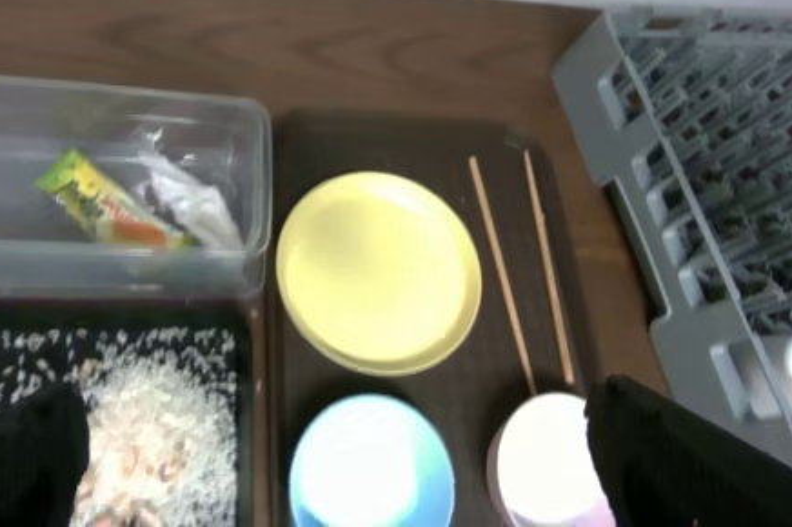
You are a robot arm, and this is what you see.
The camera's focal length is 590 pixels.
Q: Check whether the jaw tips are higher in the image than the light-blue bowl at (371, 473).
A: Yes.
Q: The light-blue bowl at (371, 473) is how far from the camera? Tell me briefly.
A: Around 450 mm.
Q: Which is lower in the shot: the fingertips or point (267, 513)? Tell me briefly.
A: Point (267, 513) is lower in the shot.
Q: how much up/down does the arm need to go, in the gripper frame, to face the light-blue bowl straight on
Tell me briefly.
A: A correction of 313 mm down.
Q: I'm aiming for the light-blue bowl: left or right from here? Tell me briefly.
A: Confirmed: right.
